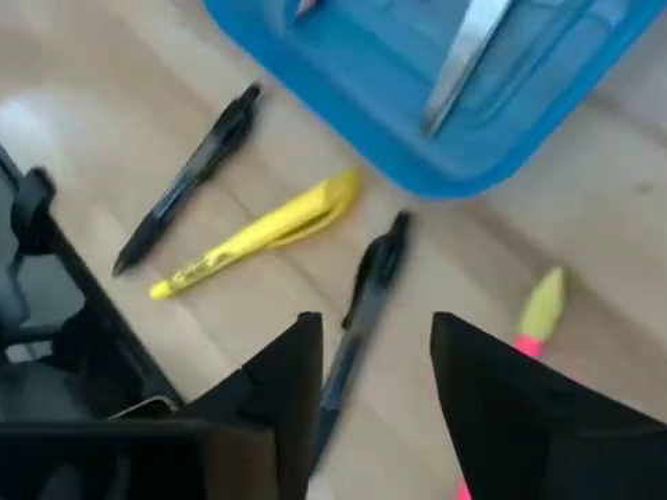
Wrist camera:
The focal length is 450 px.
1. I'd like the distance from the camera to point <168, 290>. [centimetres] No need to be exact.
~26 centimetres.
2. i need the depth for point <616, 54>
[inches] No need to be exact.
~5 inches.
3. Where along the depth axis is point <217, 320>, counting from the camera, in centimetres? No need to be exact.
~24 centimetres.
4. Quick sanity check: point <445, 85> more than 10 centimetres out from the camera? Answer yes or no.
Yes.
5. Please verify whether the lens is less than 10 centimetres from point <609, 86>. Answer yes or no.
No.
